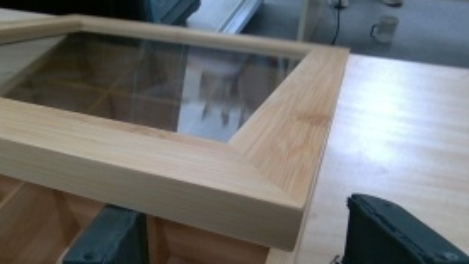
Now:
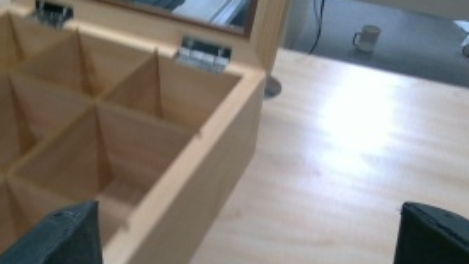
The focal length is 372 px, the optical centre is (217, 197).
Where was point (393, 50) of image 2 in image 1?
[412, 39]
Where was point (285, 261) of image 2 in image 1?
hidden
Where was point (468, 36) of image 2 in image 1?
out of view
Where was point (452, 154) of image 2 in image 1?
out of view
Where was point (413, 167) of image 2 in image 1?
out of view
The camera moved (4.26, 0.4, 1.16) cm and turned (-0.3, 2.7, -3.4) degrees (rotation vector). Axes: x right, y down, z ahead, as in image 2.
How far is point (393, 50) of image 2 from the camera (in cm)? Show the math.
Same point in image 1: (412, 39)
Lens distortion: small
With the camera's turn undone = (412, 39) rotated by (0.3, -2.7, 3.4) degrees = (399, 52)
Shift in x = 399 - 393 = 6 px, too small to triangulate
Estimated depth: about 182.1 cm
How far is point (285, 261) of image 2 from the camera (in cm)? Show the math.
Same point in image 1: hidden, so can't triangulate
Estimated depth: about 23.8 cm
